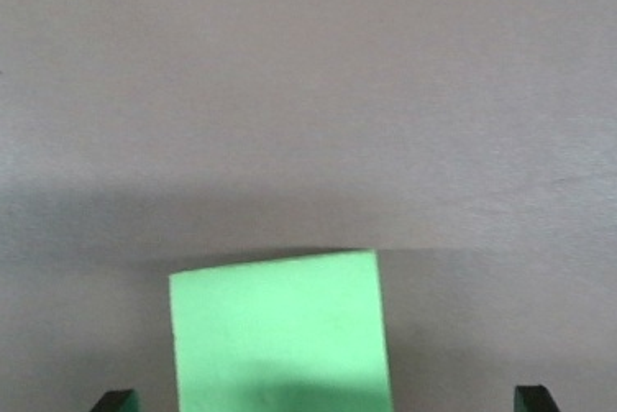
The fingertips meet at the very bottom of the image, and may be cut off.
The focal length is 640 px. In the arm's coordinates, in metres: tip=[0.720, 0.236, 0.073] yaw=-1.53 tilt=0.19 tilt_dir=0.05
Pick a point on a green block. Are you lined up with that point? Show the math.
Green block: pixel (281, 365)
Spot straight below the gripper: (333, 377)
Gap right in the picture ≈ -0.015 m
Gap up in the picture ≈ 0.004 m
Picture right, in the arm's axes = (cos(yaw), sin(yaw)) = (cos(-1.53), sin(-1.53)) = (0.041, -0.999)
Picture up, in the arm's axes = (-sin(yaw), cos(yaw)) = (0.999, 0.041)
Move = gap right * picture right + gap up * picture up = -0.015 * (0.041, -0.999) + 0.004 * (0.999, 0.041) = (0.003, 0.015) m
Goal = tip + move = (0.720, 0.236) + (0.003, 0.015) = (0.723, 0.251) m
Distance to move = sqrt(0.003^2 + 0.015^2) = 0.015 m
Lined up (within 0.02 m)? 0.015 < 0.02, so yes
